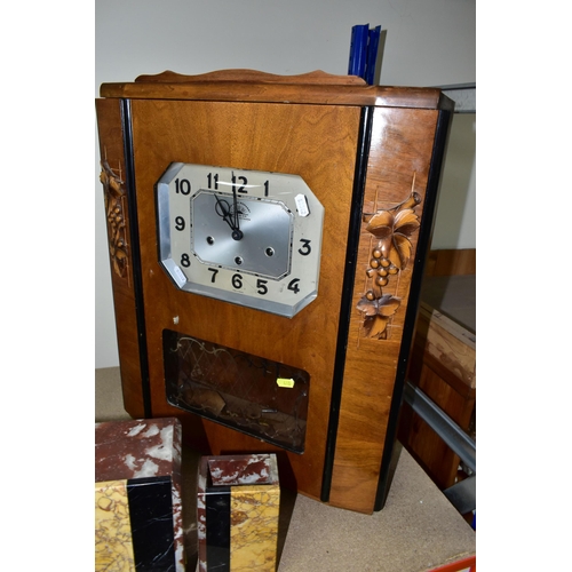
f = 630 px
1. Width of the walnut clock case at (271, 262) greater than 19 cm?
yep
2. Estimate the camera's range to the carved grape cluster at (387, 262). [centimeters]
76.0 cm from the camera.
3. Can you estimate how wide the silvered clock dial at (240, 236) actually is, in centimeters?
The silvered clock dial at (240, 236): about 24.0 cm.
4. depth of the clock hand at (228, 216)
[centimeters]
Looks like 83.9 cm.
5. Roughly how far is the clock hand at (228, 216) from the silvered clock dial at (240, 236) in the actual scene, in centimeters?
Just about 3.1 cm.
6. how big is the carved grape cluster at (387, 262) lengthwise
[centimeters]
18.2 cm.
